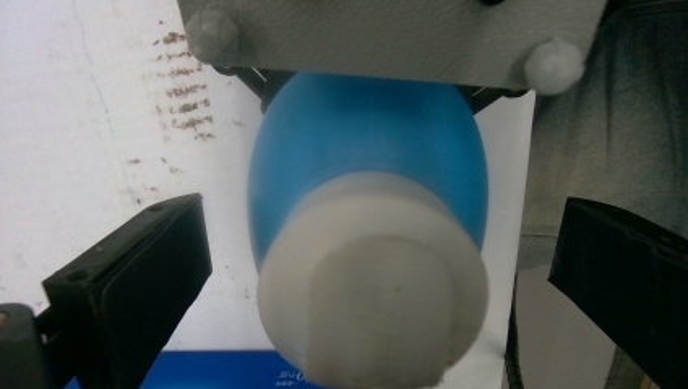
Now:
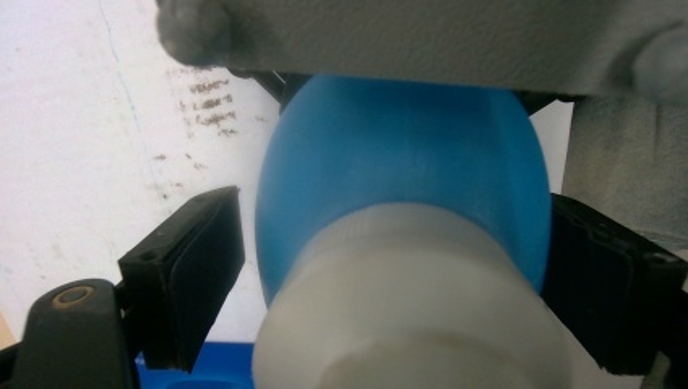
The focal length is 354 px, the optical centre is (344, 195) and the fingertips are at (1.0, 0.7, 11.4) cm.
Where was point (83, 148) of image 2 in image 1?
[52, 152]
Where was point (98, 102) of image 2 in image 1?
[69, 105]
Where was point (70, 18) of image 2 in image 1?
[41, 20]
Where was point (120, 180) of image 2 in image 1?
[92, 185]
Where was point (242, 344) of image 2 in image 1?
[216, 351]
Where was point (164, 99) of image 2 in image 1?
[140, 103]
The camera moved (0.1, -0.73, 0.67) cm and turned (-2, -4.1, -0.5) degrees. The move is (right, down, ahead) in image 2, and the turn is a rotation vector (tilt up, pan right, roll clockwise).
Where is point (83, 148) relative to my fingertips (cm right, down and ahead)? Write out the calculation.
Match in image 1: (52, 152)
Lens distortion: small
With the camera's turn undone = (52, 152) rotated by (2, 4.1, 0.5) degrees = (91, 140)
Parallax in x = 91 − 83 = 8 px, too small to triangulate
Estimated depth ≈ 26.9 cm
Right of the camera ≈ -20.1 cm
Down from the camera ≈ -3.6 cm
Offset = (right, down, depth) − fingertips = (-20.1, -3.6, 26.9) − (1.0, 0.7, 11.4) = (-21.1, -4.3, 15.5) cm
Between the fingers? no
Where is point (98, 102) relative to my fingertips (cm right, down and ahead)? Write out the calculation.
Match in image 1: (69, 105)
Lens distortion: small
With the camera's turn undone = (69, 105) rotated by (2, 4.1, 0.5) degrees = (106, 94)
Parallax in x = 106 − 98 = 8 px, too small to triangulate
Estimated depth ≈ 25.5 cm
Right of the camera ≈ -18.0 cm
Down from the camera ≈ -6.7 cm
Offset = (right, down, depth) − fingertips = (-18.0, -6.7, 25.5) − (1.0, 0.7, 11.4) = (-19.0, -7.4, 14.1) cm
Between the fingers? no
